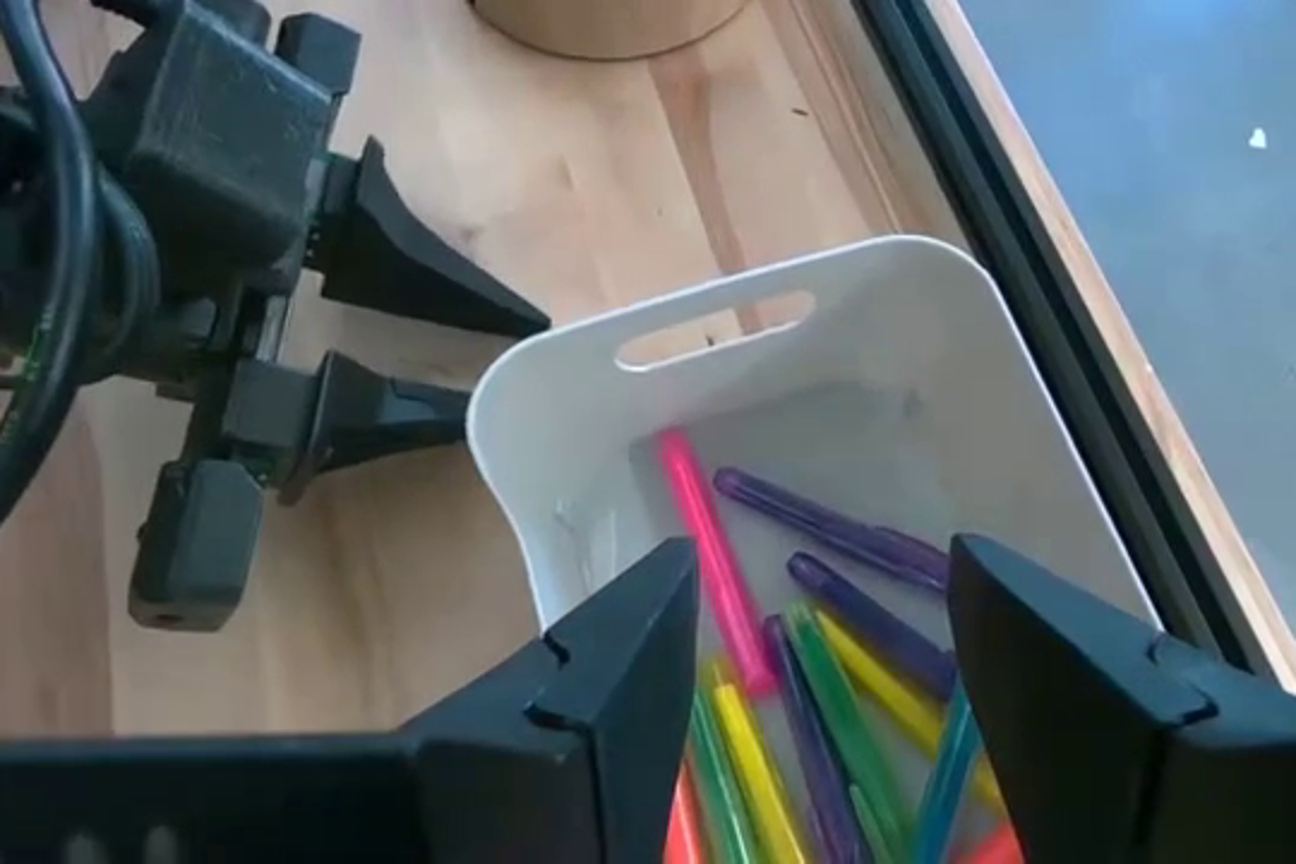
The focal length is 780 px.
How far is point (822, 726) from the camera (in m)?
0.231
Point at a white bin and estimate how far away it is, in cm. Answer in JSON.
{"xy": [879, 406], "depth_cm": 26.5}
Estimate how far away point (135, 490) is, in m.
0.256
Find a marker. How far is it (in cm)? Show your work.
Location: (730, 601)
Endpoints: (664, 430), (767, 694)
Span in pixels = sqrt((767 - 664)**2 + (694 - 430)**2) = 283 px
True span ~ 9.0 cm
Depth = focal length * true span / span in pixels = 780 * 9.0 / 283 = 24.8 cm
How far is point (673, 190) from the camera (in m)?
0.302
